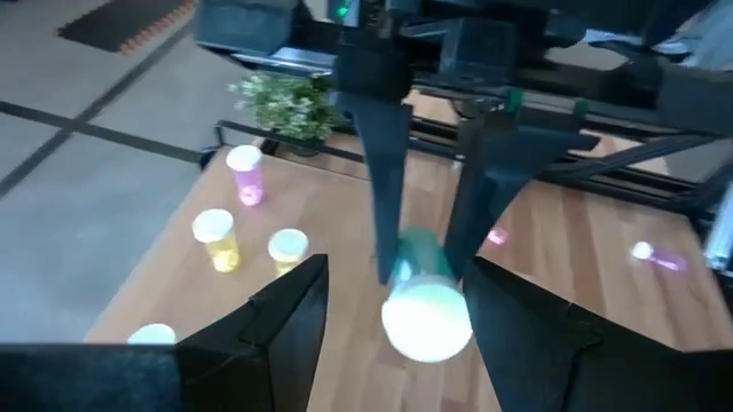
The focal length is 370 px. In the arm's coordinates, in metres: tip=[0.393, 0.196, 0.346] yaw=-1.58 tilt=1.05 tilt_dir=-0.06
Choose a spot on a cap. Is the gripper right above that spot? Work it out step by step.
Cap: pixel (426, 321)
Going straight down, the gripper lands at: (395, 296)
Gap right in the picture ≈ 0.010 m
Gap up in the picture ≈ -0.006 m
Picture right, in the arm's axes = (cos(yaw), sin(yaw)) = (cos(-1.58), sin(-1.58)) = (-0.009, -1.000)
Picture up, in the arm's axes = (-sin(yaw), cos(yaw)) = (1.000, -0.009)
Move = gap right * picture right + gap up * picture up = 0.010 * (-0.009, -1.000) + (-0.006) * (1.000, -0.009) = (-0.006, -0.010) m
Target = tip + move = (0.393, 0.196) + (-0.006, -0.010) = (0.387, 0.186) m
Length of the move = sqrt((-0.006)^2 + (-0.010)^2) = 0.012 m
Lined up (within 0.02 m)? 0.012 < 0.02, so yes
